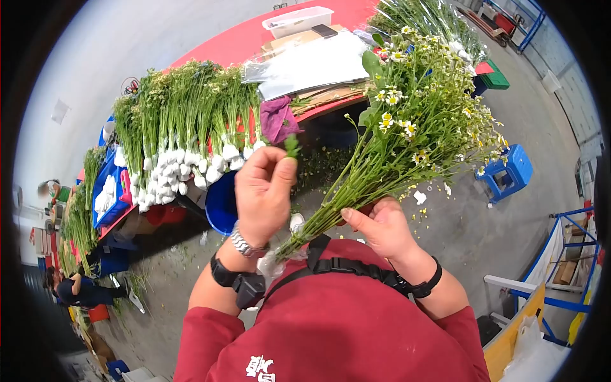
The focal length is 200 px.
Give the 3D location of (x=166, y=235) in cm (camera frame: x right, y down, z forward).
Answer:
(-147.9, 36.0, 157.2)

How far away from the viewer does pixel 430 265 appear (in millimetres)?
266

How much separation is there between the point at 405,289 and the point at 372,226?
0.511ft

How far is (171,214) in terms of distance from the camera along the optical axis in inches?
56.54

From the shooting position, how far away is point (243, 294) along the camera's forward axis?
25.0 centimetres

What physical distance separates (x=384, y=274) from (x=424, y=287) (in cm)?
8.7

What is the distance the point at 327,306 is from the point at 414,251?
0.155 meters

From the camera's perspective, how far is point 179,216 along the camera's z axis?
1.469 meters

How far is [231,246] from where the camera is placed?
0.835 feet

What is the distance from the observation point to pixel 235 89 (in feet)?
2.449

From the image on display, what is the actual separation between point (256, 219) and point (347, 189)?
0.421 ft

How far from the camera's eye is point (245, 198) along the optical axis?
223 mm

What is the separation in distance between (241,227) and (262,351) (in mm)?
164

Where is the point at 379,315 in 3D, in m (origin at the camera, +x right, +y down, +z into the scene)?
(0.097, 0.165, 0.234)

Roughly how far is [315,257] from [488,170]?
205.5 centimetres

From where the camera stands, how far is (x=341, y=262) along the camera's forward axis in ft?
1.101

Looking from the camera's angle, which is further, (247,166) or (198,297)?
(198,297)

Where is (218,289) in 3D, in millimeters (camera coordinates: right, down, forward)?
(-145, 140, 257)

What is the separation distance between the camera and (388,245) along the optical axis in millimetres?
261
